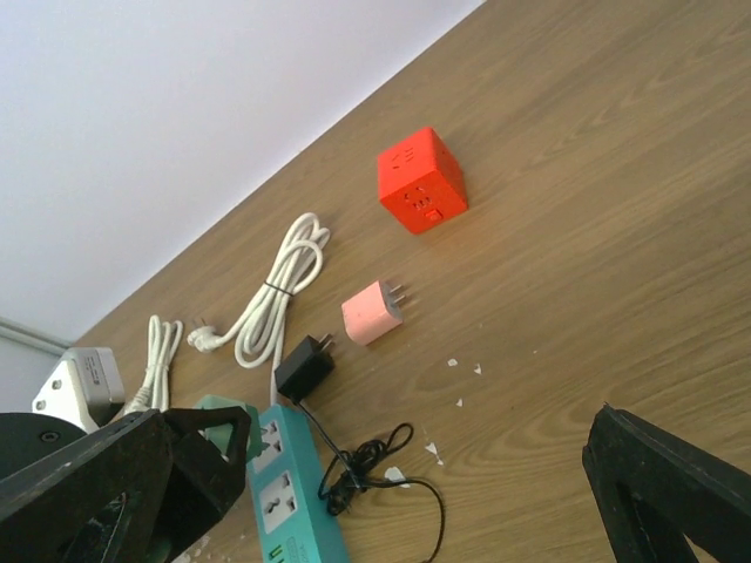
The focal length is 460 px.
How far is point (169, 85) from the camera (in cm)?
59.3
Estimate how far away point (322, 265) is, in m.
0.490
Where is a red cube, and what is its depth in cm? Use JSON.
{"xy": [420, 182], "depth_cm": 38.0}
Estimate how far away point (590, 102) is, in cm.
38.1
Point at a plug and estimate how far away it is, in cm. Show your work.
Location: (309, 364)
Opposite edges: (281, 393), (332, 340)
Size in pixels = sqrt((332 - 281)^2 + (393 - 340)^2) = 74 px
True size ≈ 6.6 cm
Distance = focal length * true size / size in pixels = 460 * 6.6 / 74 = 41.0 cm
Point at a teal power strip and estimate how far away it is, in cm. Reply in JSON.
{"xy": [298, 533], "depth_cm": 31.7}
